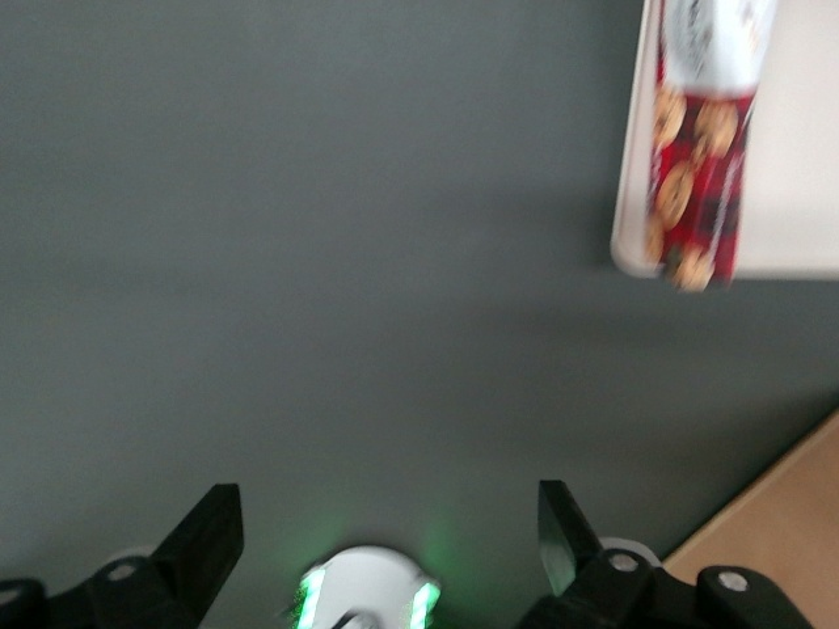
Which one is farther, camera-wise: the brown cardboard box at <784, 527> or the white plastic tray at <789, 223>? the brown cardboard box
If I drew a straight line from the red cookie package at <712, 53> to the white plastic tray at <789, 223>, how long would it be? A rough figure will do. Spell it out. eight inches
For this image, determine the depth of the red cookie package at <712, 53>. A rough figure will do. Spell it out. thirteen inches
